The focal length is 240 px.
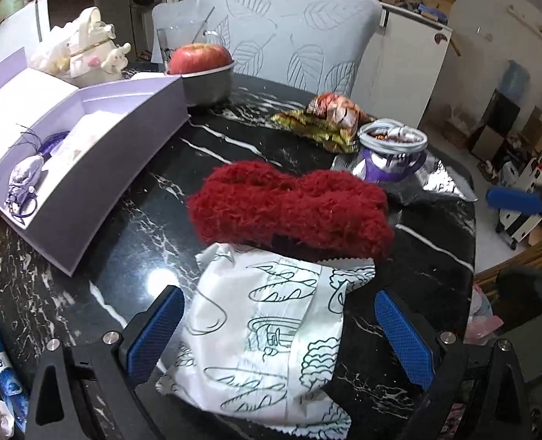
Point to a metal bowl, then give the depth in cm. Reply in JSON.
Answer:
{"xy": [206, 75], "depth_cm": 22.4}

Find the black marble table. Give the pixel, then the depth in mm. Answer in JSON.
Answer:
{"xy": [144, 229], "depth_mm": 159}

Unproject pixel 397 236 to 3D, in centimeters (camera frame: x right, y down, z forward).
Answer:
(9.8, 1.3, 16.4)

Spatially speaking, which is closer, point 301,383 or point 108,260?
point 301,383

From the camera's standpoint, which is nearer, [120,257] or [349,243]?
[349,243]

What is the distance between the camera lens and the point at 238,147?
0.221 m

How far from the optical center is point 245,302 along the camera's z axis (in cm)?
8.5

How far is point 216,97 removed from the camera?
261 mm

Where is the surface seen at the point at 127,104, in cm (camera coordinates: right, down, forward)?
(-19.8, -15.8, 25.2)

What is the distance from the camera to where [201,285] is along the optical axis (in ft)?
0.286

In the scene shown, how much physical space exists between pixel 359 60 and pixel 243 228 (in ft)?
1.459

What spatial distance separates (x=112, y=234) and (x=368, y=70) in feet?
5.186

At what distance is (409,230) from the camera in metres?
0.168

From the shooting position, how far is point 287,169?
0.668 feet

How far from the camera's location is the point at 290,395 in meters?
0.069

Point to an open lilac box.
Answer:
[67, 152]

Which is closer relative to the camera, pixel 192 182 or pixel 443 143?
pixel 192 182

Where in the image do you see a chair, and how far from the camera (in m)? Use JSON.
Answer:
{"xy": [290, 48], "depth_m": 0.395}

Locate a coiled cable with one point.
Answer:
(394, 138)

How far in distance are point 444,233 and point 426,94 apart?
1458 millimetres

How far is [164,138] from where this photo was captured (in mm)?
221

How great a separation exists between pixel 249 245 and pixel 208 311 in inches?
1.36
